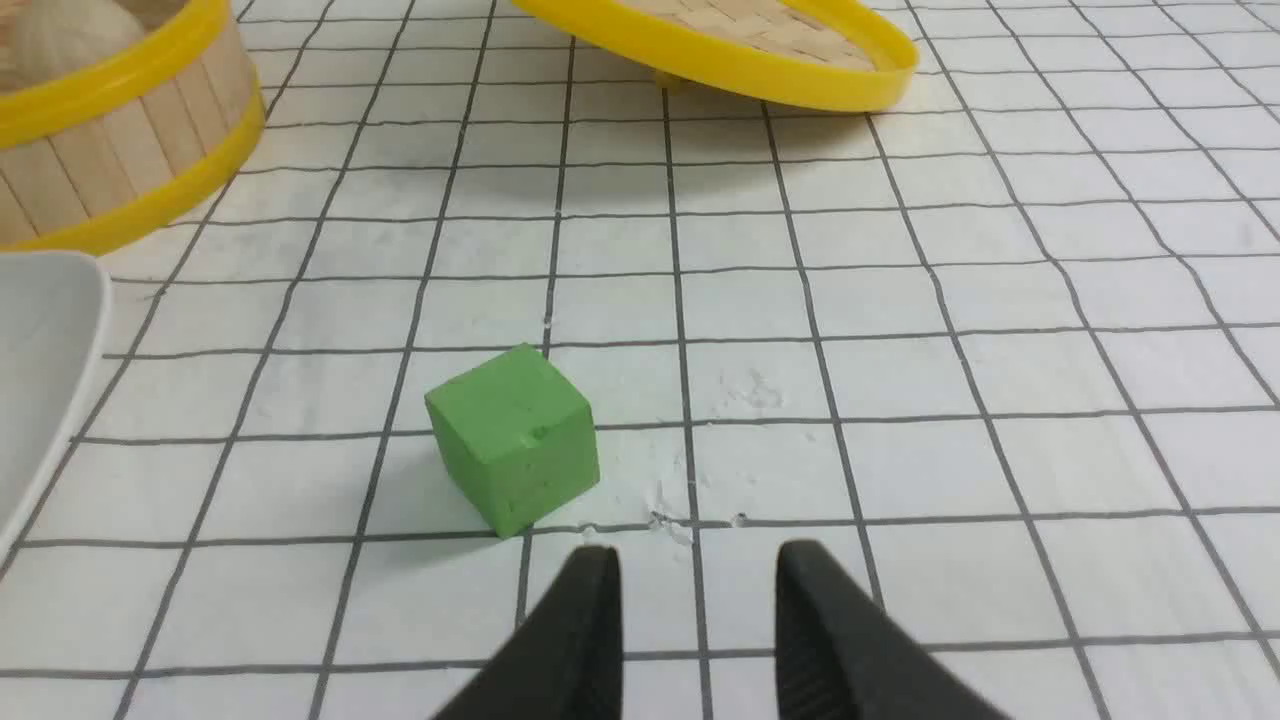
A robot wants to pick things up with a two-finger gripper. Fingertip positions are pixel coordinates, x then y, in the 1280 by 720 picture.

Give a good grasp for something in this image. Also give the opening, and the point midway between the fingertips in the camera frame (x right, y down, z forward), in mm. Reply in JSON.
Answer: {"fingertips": [[431, 513], [598, 419]], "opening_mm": 57, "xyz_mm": [-41, 26, 266]}

